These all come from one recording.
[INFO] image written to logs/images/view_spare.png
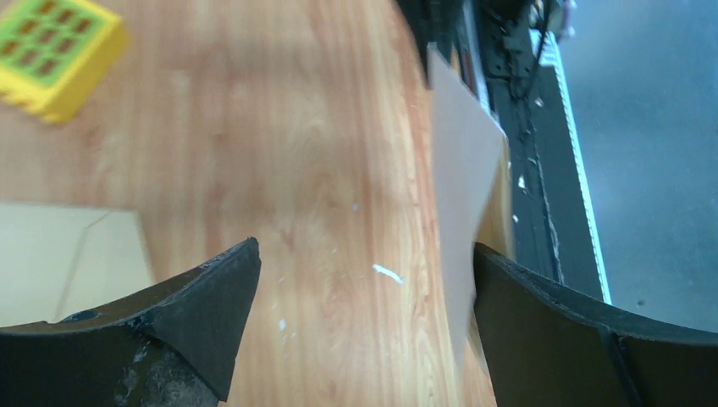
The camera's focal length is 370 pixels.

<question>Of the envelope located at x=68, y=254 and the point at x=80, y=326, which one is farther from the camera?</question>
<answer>The envelope located at x=68, y=254.</answer>
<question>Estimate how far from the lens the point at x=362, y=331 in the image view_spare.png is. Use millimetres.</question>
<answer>Around 334mm.</answer>
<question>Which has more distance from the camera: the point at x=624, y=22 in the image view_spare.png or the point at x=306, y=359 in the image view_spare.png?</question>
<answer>The point at x=624, y=22 in the image view_spare.png.</answer>
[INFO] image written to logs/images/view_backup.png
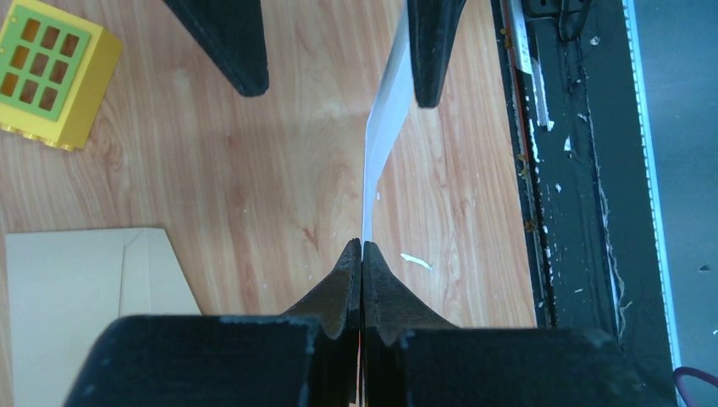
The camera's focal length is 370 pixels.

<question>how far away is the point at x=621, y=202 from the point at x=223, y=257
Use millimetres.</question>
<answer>Around 388mm.</answer>
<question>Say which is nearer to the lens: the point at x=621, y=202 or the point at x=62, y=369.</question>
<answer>The point at x=62, y=369.</answer>
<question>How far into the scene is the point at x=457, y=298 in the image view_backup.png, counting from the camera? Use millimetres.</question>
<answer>Around 349mm.</answer>
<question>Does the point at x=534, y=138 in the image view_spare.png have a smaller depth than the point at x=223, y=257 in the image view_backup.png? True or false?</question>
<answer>False.</answer>
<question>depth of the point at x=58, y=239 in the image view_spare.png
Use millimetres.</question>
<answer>Around 285mm.</answer>
